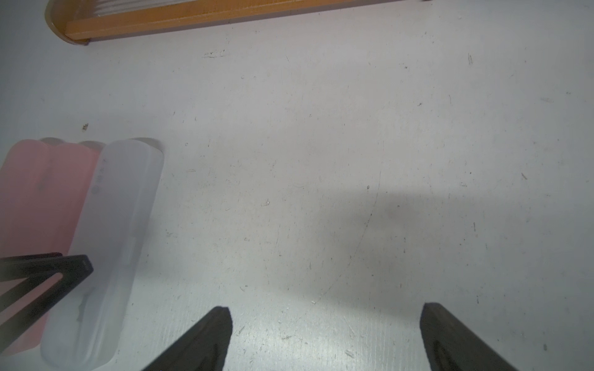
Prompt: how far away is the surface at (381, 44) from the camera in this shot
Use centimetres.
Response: ~20.2 centimetres

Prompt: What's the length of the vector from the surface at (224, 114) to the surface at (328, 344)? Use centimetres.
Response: ~22.7 centimetres

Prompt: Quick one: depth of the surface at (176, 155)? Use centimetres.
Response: ~22.8 centimetres

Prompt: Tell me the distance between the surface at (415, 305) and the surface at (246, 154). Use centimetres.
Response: ~19.0 centimetres

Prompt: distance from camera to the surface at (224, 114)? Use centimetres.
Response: ~22.8 centimetres

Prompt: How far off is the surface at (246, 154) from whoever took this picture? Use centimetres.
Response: ~21.1 centimetres

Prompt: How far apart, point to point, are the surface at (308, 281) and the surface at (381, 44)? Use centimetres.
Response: ~21.8 centimetres

